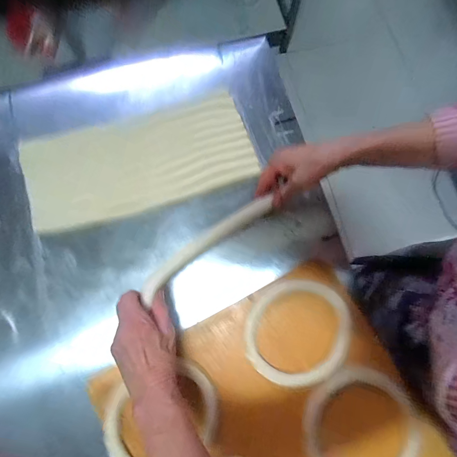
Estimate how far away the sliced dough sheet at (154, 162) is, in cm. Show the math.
Edges: (27, 192), (247, 134)
Physical size ≈ 39.8 cm
Size in the image = √((247 − 27)² + (192 − 134)²) = 228 px
Focal length ≈ 280 px
Depth = focal length × physical size / size in the image = 280 × 39.8 / 228 = 48.9 cm
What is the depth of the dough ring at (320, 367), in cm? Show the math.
Edges: (298, 279), (298, 388)
Physical size ≈ 17.1 cm
Size in the image = 388 − 279 = 109 px
Depth = focal length × physical size / size in the image = 280 × 17.1 / 109 = 43.9 cm
